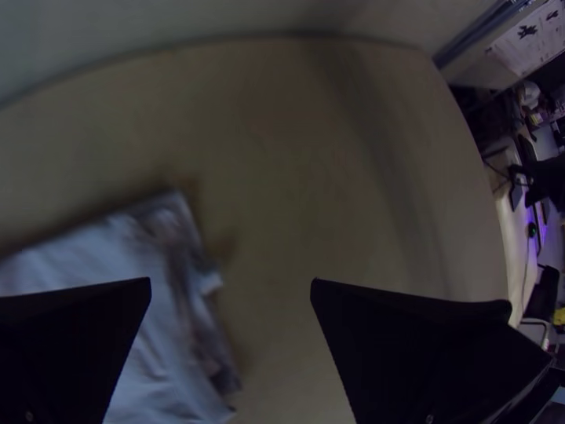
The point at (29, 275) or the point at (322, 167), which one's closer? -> the point at (29, 275)
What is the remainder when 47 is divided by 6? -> The remainder is 5, because 6 times 7 is 42.
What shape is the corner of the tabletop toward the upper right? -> Rounded
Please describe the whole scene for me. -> A dim, slightly blurry view looks down past two black gripper fingers at a tan table. A pale grey-blue piece of fabric lies on the left side of it. Beyond the table on the right is a cluttered work surface with cables, dark objects and a patch of purple light.
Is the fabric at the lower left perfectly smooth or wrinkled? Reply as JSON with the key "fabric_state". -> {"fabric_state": "wrinkled"}
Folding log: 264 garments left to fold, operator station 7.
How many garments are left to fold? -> There are 264 garments left to fold.
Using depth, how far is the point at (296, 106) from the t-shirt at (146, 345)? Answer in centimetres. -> approximately 30.8 centimetres
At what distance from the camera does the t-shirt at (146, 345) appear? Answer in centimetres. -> approximately 18.2 centimetres
